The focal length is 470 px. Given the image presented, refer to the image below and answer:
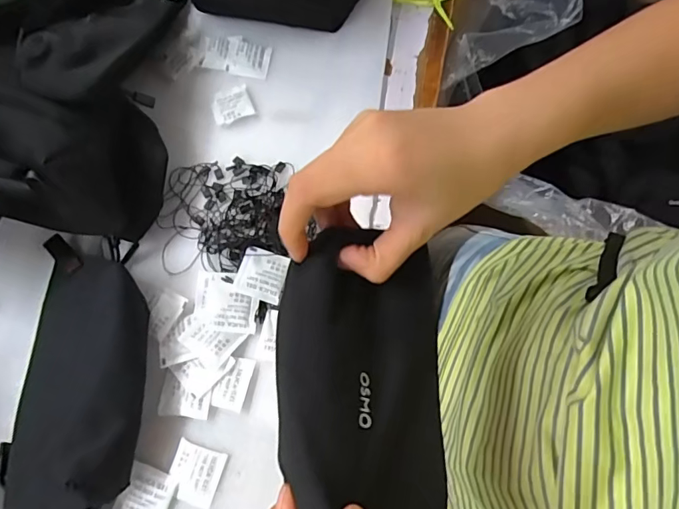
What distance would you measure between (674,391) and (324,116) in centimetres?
35.2

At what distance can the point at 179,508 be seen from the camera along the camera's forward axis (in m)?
0.351

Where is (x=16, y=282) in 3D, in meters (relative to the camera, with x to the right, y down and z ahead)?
(-0.285, 0.024, 0.415)

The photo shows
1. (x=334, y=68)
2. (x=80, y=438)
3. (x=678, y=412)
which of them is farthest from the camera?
(x=334, y=68)

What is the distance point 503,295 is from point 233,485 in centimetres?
26.4

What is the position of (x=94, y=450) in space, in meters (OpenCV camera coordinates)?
(-0.166, 0.133, 0.319)

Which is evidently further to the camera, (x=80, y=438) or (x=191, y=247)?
(x=191, y=247)

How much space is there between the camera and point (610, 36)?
12.03 inches

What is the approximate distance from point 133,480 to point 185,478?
3.9 cm

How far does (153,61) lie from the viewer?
0.464m

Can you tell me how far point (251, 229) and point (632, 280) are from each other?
28.8cm

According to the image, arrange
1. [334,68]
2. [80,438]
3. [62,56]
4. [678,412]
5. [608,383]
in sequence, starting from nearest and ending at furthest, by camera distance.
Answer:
[678,412]
[608,383]
[80,438]
[62,56]
[334,68]

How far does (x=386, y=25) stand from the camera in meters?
0.496

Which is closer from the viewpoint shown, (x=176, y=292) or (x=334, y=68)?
(x=176, y=292)

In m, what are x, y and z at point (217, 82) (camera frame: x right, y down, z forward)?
(-0.122, -0.171, 0.470)

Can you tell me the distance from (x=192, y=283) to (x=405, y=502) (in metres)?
0.256

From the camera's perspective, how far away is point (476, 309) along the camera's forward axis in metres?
0.420

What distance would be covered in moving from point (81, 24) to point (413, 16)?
315 mm

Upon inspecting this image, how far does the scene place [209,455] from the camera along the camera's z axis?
0.359 meters

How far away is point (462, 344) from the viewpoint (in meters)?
0.412

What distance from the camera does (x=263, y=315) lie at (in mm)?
392

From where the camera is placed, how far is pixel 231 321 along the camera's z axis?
38.6cm

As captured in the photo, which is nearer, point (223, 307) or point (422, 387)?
point (422, 387)
